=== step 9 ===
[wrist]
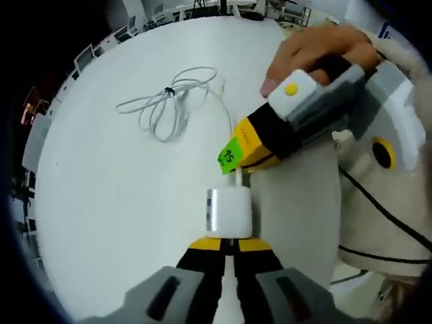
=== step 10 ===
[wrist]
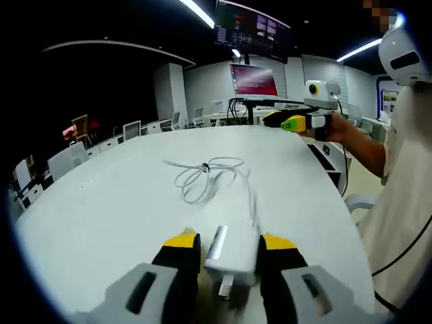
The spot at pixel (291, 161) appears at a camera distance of 276 millimetres.
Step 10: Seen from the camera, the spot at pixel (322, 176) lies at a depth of 206 millimetres.
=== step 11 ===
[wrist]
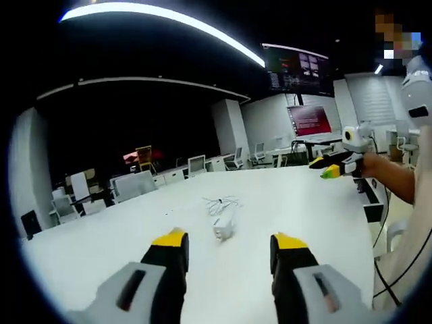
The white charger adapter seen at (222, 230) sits 287 millimetres from the camera.
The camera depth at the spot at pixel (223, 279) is 169 millimetres.
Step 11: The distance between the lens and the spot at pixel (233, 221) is 358 millimetres.
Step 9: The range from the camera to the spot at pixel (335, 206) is 125 millimetres.
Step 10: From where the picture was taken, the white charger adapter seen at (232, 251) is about 82 millimetres away.
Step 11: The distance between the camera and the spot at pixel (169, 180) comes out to 2346 millimetres.
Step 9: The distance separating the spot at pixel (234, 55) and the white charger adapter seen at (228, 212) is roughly 270 millimetres.
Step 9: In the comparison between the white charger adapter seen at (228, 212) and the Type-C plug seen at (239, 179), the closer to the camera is the white charger adapter.
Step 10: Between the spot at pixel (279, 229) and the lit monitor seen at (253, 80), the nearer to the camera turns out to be the spot at pixel (279, 229).
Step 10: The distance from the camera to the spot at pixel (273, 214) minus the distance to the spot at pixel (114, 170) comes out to -203 millimetres.
